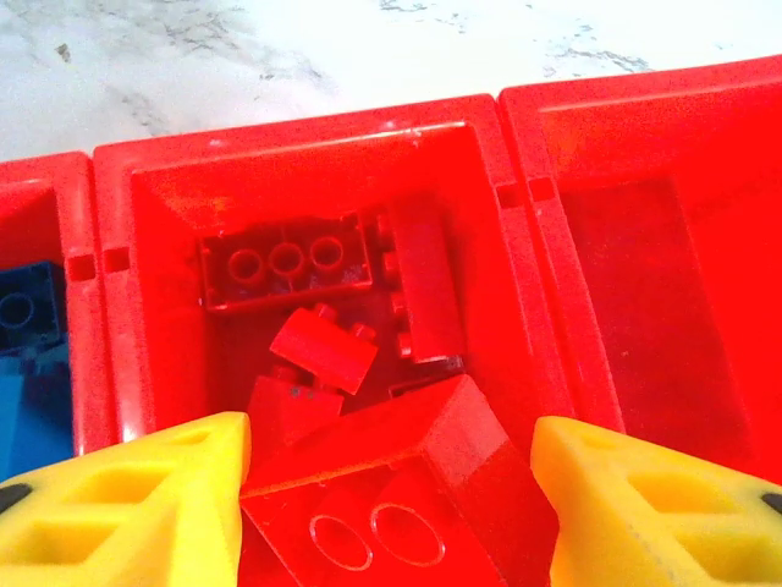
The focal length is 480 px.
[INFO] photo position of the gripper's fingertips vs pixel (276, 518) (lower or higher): higher
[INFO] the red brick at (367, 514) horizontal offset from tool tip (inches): left 0.2
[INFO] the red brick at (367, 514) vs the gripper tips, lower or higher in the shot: lower
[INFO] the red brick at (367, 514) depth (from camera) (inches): 3.6
